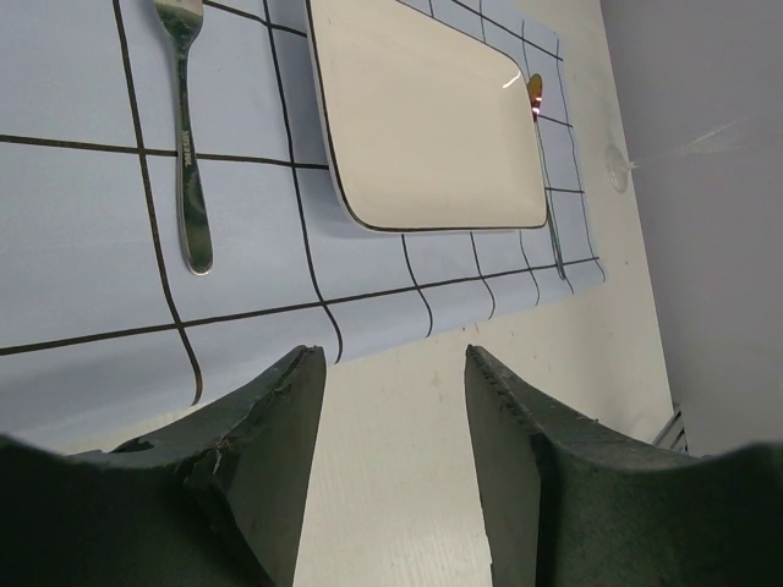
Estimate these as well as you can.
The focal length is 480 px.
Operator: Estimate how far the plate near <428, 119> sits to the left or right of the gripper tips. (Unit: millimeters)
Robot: right: 24 mm
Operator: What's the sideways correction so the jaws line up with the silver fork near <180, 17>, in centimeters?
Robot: left: 10.3 cm
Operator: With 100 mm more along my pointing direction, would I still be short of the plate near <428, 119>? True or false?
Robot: true
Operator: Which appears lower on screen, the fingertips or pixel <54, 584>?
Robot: pixel <54, 584>
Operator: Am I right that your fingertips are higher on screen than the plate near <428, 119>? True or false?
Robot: false
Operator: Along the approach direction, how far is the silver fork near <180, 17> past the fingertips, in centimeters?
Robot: 16.3 cm
